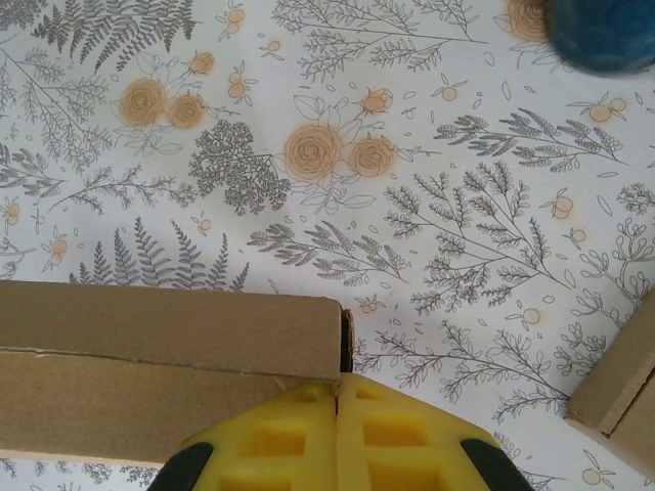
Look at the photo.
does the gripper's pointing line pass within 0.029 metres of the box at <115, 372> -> no
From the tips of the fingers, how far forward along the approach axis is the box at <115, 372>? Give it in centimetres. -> 0.6 centimetres
